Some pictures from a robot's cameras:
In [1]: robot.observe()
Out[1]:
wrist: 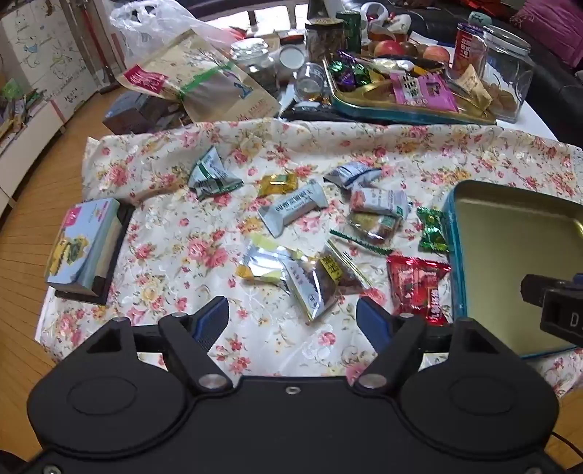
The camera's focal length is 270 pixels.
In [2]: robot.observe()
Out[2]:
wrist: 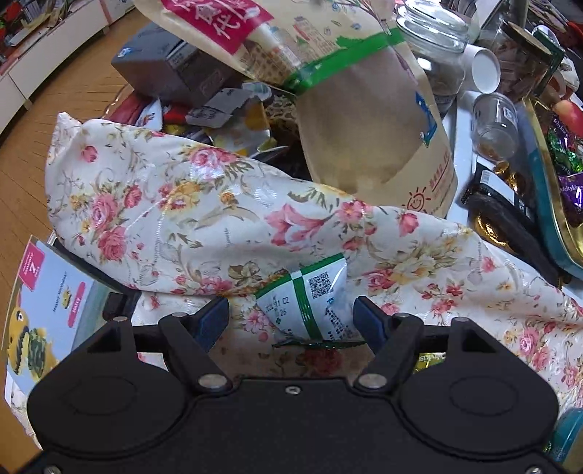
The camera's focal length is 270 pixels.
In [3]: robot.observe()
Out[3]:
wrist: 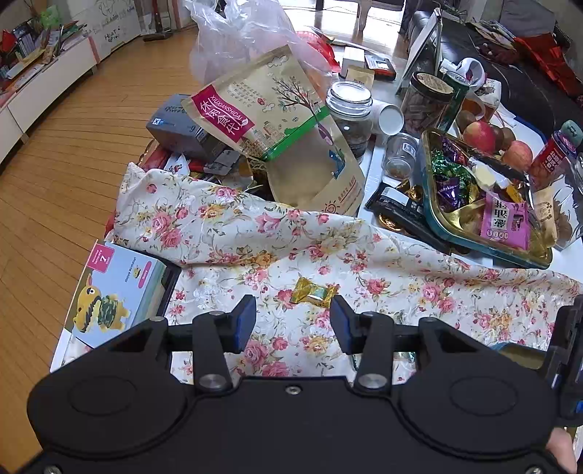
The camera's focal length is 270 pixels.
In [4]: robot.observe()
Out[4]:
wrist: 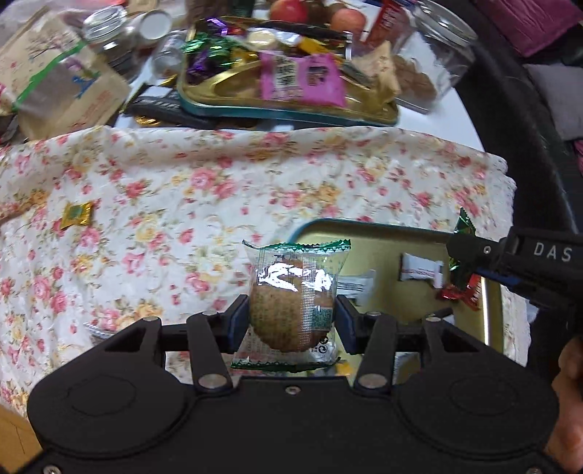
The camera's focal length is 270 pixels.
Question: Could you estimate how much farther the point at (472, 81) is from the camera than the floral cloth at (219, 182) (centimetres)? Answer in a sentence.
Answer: The gap is 38.5 centimeters.

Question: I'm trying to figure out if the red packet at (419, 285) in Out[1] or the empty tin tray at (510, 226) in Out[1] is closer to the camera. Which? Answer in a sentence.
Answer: The red packet is in front.

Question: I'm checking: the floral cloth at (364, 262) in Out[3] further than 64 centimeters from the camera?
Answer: No

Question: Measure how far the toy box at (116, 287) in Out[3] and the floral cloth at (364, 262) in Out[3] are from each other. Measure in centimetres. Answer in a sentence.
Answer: The distance is about 30.6 centimeters.

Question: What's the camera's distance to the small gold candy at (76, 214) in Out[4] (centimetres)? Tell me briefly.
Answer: About 23.1 centimeters.

